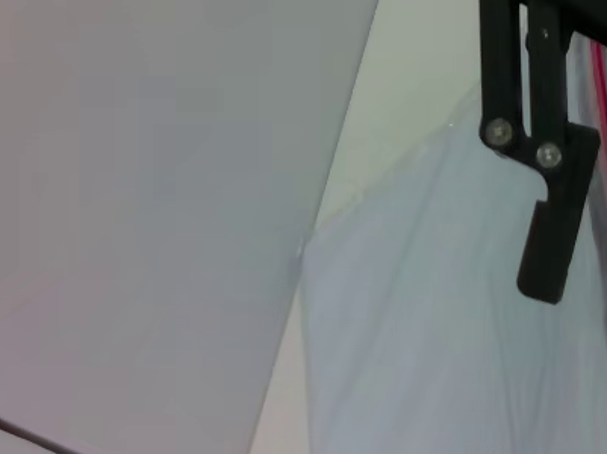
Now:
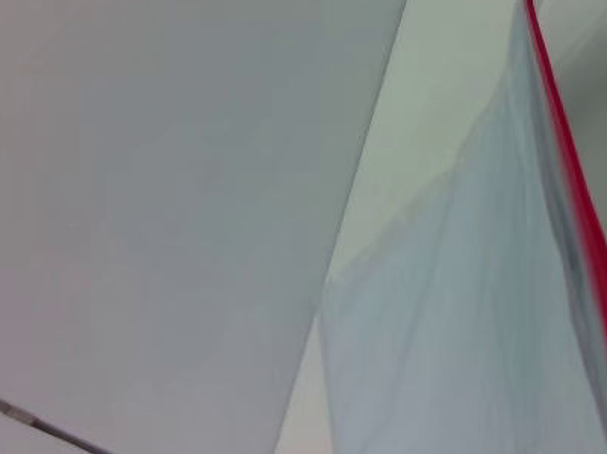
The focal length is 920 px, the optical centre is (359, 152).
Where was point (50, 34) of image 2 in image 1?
[9, 6]
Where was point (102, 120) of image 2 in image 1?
[66, 98]
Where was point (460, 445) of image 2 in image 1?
[452, 441]
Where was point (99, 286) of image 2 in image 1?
[63, 276]
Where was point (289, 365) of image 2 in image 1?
[267, 357]
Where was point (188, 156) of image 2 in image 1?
[159, 138]
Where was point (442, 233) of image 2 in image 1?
[428, 218]
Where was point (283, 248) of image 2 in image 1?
[260, 235]
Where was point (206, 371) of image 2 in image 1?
[179, 365]
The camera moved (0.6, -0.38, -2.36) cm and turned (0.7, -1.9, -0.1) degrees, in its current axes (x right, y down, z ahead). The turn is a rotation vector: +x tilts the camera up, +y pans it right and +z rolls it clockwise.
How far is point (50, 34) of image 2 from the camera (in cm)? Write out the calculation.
Match in image 1: (9, 6)
Lens distortion: small
Corrected for the turn = (9, 6) rotated by (-0.7, 1.9, 0.1) degrees = (44, 19)
Shift in y = 19 - 34 = -15 px
Pixels from centre = 19 - 152 = -133 px
Depth = (focal length * move down - pixels from centre * move ahead) / shift = (920 * (-0.38) - (-133) * (-2.36)) / (-15) = (-349.6 - 313.88) / (-15) = -663.48 / (-15) = 44.2 cm
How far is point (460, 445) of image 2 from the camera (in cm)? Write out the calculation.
Match in image 1: (452, 441)
Lens distortion: small
Corrected for the turn = (452, 441) rotated by (-0.7, 1.9, 0.1) degrees = (483, 455)
Shift in x = 483 - 460 = 23 px
Pixels from centre = 483 - 359 = 124 px
Depth = (focal length * move right - pixels from centre * move ahead) / shift = (920 * 0.6 - 124 * (-2.36)) / 23 = (552 - (-292.64)) / 23 = 844.64 / 23 = 36.7 cm
